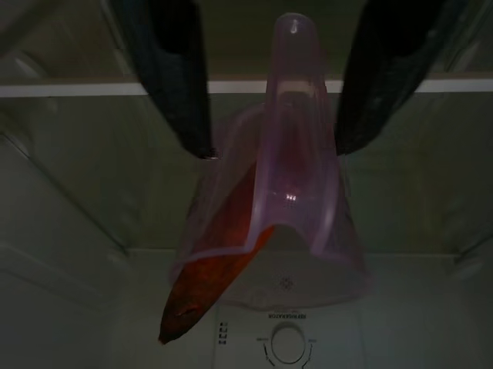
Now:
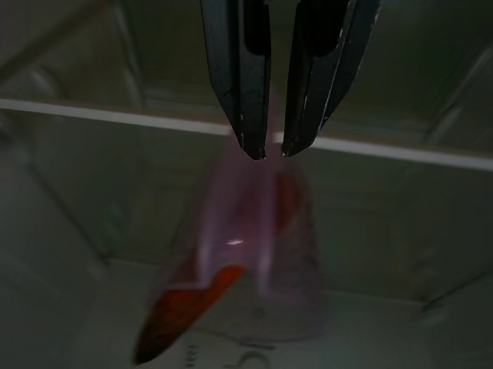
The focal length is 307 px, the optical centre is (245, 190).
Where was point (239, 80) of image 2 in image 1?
moved
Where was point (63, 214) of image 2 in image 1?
[74, 206]
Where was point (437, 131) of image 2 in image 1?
[455, 71]
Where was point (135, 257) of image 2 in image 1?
[153, 243]
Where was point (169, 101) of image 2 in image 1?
hidden
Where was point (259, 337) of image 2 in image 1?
[289, 308]
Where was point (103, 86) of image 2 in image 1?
[94, 70]
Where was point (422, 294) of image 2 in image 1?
[453, 246]
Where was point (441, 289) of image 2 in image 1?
[474, 238]
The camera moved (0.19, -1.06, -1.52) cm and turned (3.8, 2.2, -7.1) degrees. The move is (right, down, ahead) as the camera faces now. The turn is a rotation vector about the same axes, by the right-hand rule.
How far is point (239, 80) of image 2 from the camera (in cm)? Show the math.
Match in image 1: it moved, so can't triangulate
Depth by eye ≈ 7.2 cm
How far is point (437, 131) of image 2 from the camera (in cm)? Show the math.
Match in image 1: (455, 71)
Lens distortion: small
Corrected for the turn = (455, 71) rotated by (-3.8, -2.2, 7.1) degrees = (445, 121)
Shift in y = 121 - 131 = -10 px
Pixels from centre = 121 - 190 = -69 px
Depth = (focal length * move down - pixels from centre * move ahead) / shift = (307 * (-1.06) - (-69) * (-1.52)) / (-10) = (-325.42 - 104.88) / (-10) = -430.3 / (-10) = 43.0 cm
